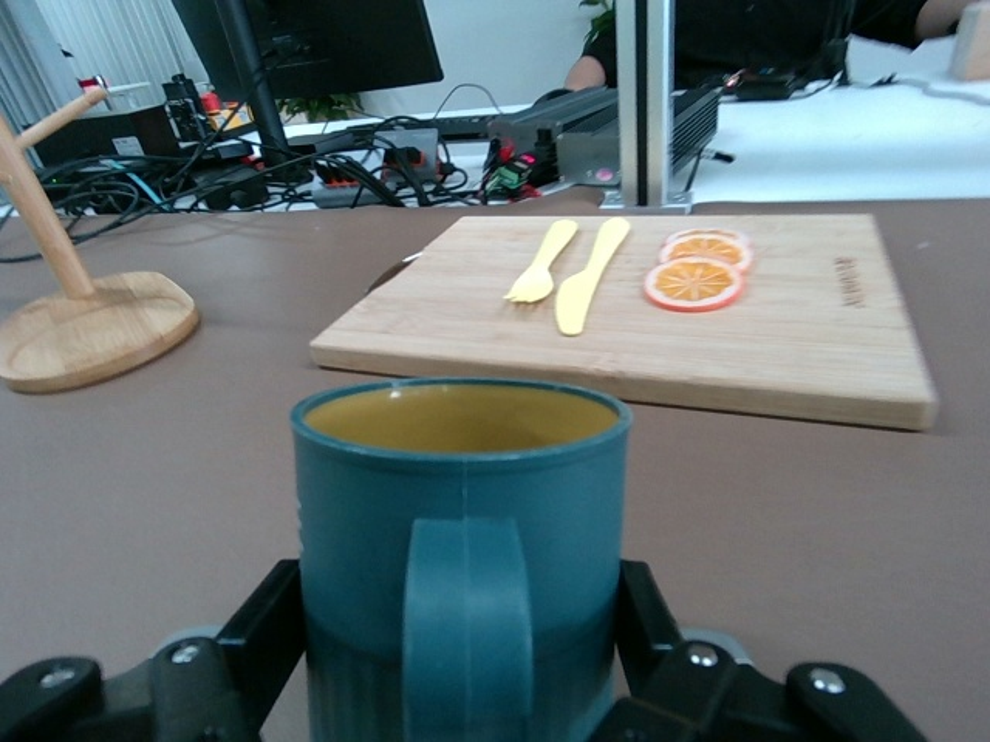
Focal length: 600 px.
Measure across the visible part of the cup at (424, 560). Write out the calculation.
Physical size: about 6.9 cm
Edge pixels: (300, 560), (619, 560)
Size in pixels = 619 - 300 = 319 px
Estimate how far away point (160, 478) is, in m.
0.30
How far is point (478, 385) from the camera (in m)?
0.17
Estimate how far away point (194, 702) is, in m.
0.09
